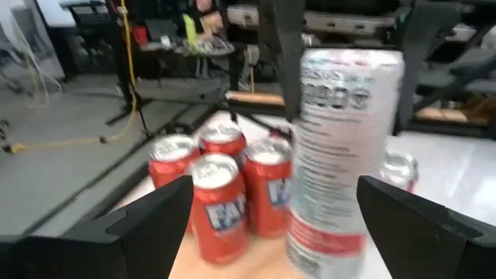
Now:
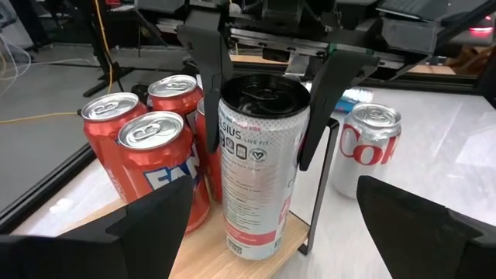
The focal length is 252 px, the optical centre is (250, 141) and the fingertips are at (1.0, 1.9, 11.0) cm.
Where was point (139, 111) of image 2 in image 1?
[194, 153]
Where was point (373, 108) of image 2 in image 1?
[393, 156]
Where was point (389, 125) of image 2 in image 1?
[408, 171]
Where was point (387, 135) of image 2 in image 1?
[406, 178]
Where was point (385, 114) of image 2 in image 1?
[404, 161]
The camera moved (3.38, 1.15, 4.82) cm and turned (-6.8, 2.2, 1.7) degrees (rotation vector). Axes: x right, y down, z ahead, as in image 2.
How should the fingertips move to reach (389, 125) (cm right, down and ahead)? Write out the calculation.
In image 1: (408, 171)
Lens distortion: small
Without the rotation = (408, 171) rotated by (6.8, -2.2, -1.7) degrees = (394, 136)
Shift in y = 136 − 125 = 11 px
Pixels from centre = 136 − 141 = -5 px
Depth = (focal length × move down − pixels from centre × move ahead) / shift = (252 × 1.15 − (-5) × 4.82) / 11 = (289.8 − (-24.1)) / 11 = 313.9 / 11 = 28.5 cm
Right of the camera ≈ 15.9 cm
Down from the camera ≈ -1.8 cm
Offset = (right, down, depth) − fingertips = (15.9, -1.8, 28.5) − (1.0, 1.9, 11.0) = (14.9, -3.7, 17.5) cm
Would closing now pinch that exact spot? no
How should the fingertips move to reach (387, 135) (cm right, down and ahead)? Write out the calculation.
In image 1: (406, 178)
Lens distortion: small
Without the rotation = (406, 178) rotated by (6.8, -2.2, -1.7) degrees = (392, 143)
Shift in y = 143 − 135 = 8 px, too small to triangulate
Estimated depth ≈ 27.8 cm
Right of the camera = (x − centre x) × depth / focal length = (387 − 250) × 27.8 / 252 = 15.1 cm
Down from the camera = (y − centre y) × depth / focal length = (135 − 141) × 27.8 / 252 = -0.7 cm
Offset = (right, down, depth) − fingertips = (15.1, -0.7, 27.8) − (1.0, 1.9, 11.0) = (14.1, -2.6, 16.8) cm
Would closing now pinch that exact spot? no
